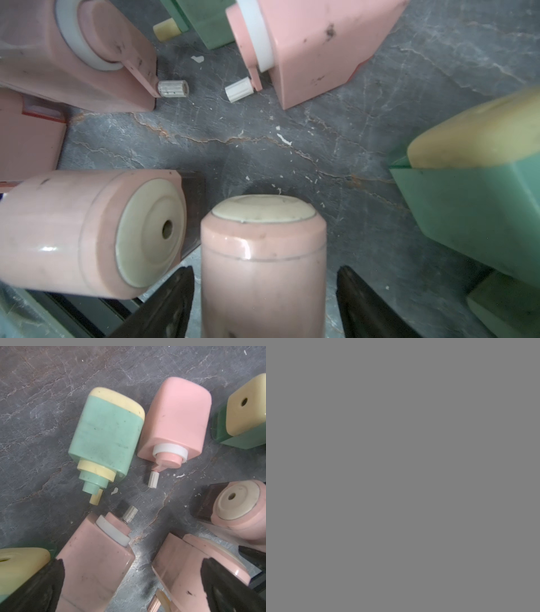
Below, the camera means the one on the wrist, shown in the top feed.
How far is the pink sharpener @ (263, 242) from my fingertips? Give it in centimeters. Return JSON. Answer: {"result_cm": 4.4}
